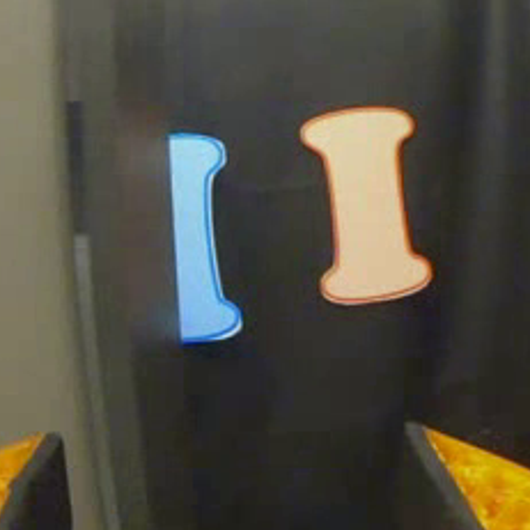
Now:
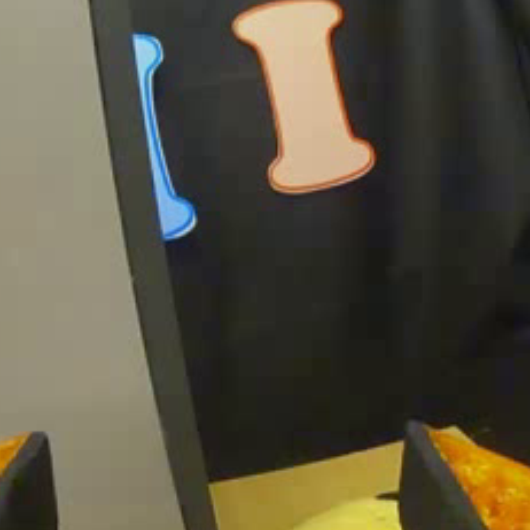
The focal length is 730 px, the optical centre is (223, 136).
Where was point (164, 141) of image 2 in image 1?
[213, 244]
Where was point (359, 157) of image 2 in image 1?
[415, 272]
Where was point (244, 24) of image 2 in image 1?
[312, 131]
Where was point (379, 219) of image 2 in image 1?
[429, 334]
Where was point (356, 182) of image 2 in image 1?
[410, 297]
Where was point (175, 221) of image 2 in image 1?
[211, 323]
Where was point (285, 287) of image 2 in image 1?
[324, 396]
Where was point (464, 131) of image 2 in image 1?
[526, 250]
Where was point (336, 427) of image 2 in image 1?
out of view
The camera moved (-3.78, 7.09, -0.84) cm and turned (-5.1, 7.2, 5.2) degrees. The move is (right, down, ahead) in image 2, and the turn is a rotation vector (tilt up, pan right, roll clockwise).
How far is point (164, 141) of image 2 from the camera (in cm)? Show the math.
Match in image 1: (213, 244)
Lens distortion: too large to triangulate
Depth ≈ 93.3 cm
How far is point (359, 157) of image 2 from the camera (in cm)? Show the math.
Match in image 1: (415, 272)
Lens distortion: too large to triangulate
Depth ≈ 103.8 cm
